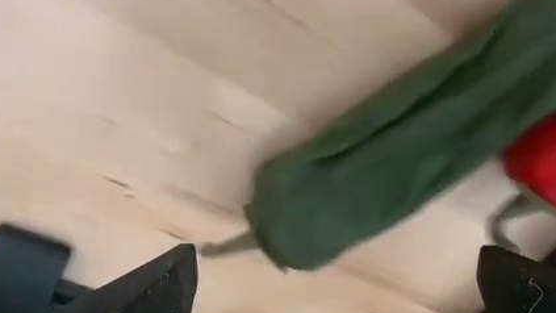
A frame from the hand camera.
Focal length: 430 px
How much approach distance remains between the fingertips and the green chilli located at (x=451, y=120) in cm? Leave out the unit. Answer: 1.4
Could you tell me how far to the left or right the green chilli located at (x=451, y=120) is from the fingers in cm? Leave out the unit. Count right as positive. Answer: 2.8
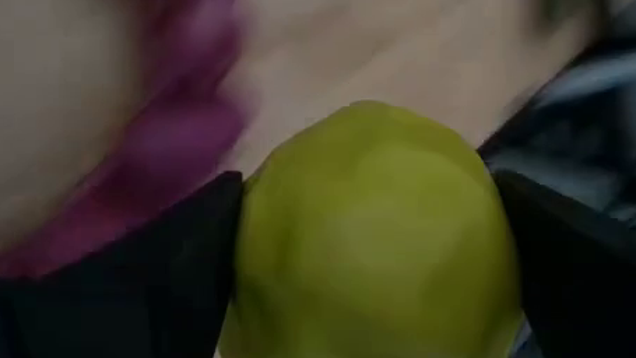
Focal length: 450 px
Could you tell me how far to the left or right the yellow-green lemon located at (x=366, y=231) is from the fingers in cm? Leave out the unit. Positive means right. Answer: -0.3
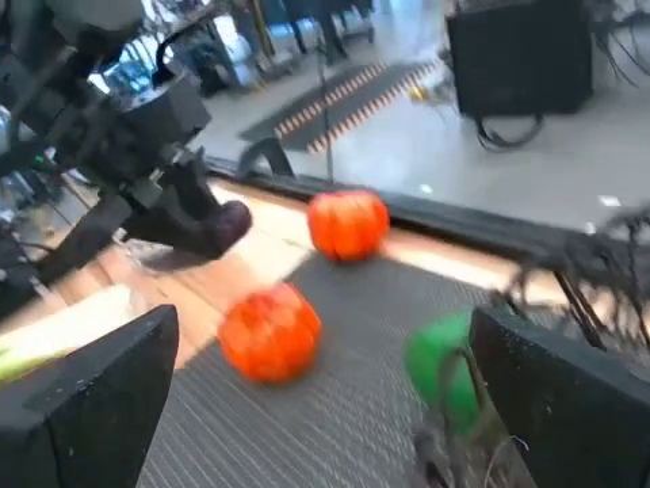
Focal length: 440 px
Could you tell me how far to the left or right the aubergine located at (x=218, y=224) is from the fingers in cm? Leave out the unit. Positive means right. Answer: -6.9
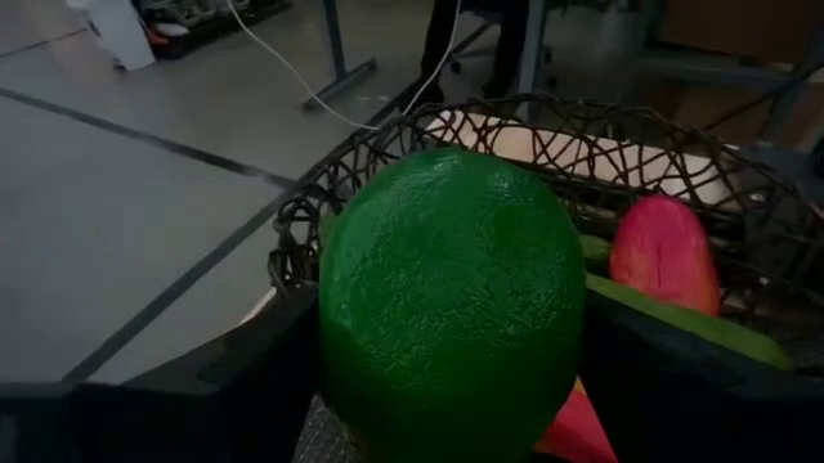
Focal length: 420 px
Could you tell me how far to the left or right the round green fruit is from the fingers in cm? Leave out the unit. Use signs: + is right. Answer: -0.3
